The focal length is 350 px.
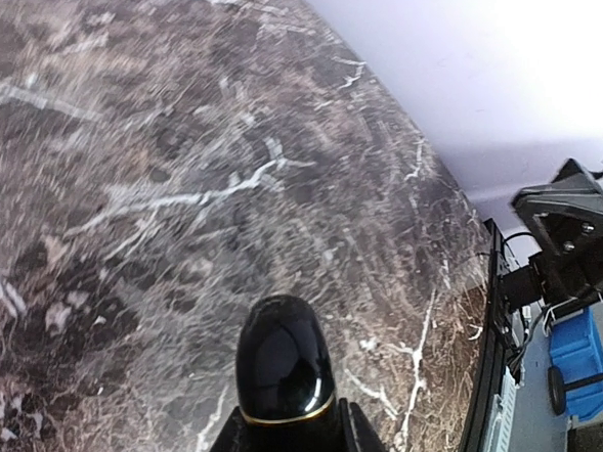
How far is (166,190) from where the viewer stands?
212 millimetres

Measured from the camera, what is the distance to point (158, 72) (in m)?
0.252

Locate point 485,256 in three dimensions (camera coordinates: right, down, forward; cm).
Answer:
(31.8, 5.0, 54.8)

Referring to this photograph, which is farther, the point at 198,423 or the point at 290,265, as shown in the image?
the point at 290,265

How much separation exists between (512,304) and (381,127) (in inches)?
13.68

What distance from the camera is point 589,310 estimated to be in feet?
2.046

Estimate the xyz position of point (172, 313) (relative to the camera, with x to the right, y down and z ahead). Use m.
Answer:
(-0.071, 0.048, 0.180)

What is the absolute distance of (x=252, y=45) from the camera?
364 millimetres

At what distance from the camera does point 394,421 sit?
247mm

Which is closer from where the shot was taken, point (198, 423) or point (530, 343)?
point (198, 423)

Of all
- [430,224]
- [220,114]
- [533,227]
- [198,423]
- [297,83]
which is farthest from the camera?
[430,224]

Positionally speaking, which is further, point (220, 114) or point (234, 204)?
point (220, 114)

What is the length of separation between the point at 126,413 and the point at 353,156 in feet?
1.085

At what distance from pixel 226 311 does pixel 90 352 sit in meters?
0.084

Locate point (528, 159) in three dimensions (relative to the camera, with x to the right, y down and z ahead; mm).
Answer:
(446, -133, 583)

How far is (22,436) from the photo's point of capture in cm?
10.0

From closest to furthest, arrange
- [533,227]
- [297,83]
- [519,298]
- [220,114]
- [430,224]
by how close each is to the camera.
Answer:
1. [533,227]
2. [220,114]
3. [297,83]
4. [430,224]
5. [519,298]

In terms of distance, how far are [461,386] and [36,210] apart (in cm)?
41.0

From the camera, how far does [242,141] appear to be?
0.279 m

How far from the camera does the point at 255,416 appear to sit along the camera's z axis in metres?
0.067

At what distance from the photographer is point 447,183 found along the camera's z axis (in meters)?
0.571

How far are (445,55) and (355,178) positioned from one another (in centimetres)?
40.7
